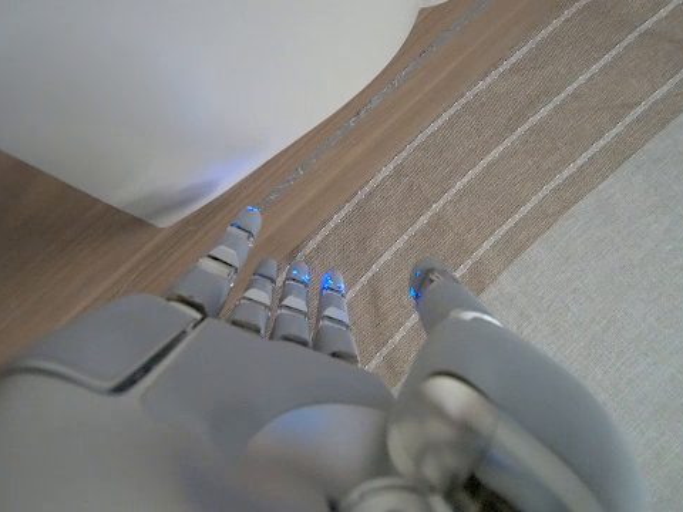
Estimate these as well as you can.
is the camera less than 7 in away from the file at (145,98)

yep

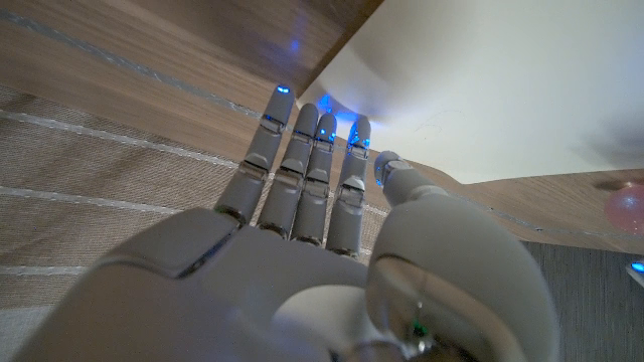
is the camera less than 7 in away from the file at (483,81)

yep

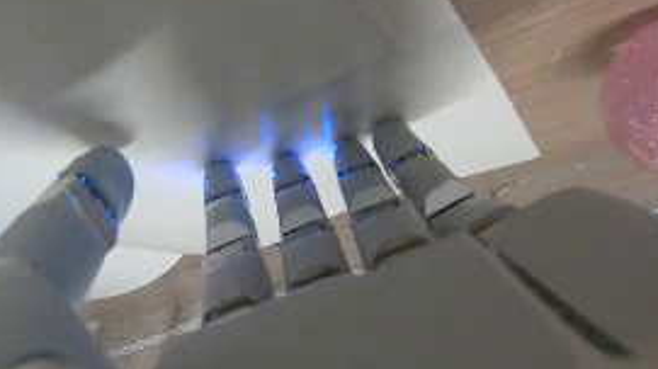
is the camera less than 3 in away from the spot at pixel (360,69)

nope

